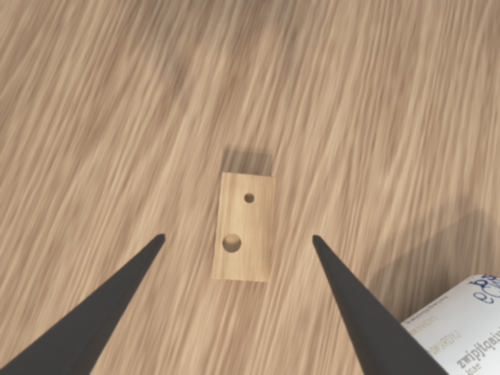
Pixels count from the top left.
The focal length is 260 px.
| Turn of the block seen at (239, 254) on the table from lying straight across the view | 85 degrees |
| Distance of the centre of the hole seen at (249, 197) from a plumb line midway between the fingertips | 31 millimetres |
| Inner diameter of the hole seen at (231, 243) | 15 millimetres |
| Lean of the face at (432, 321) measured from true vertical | 8 degrees |
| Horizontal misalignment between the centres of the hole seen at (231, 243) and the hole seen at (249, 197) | 38 millimetres |
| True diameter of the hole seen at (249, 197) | 9 millimetres |
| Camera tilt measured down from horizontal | 80 degrees |
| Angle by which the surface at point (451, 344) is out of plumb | 37 degrees |
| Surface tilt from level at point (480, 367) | 30 degrees |
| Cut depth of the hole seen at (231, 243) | 6 millimetres |
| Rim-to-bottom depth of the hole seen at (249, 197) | 6 millimetres |
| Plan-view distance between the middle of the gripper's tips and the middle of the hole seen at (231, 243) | 8 millimetres |
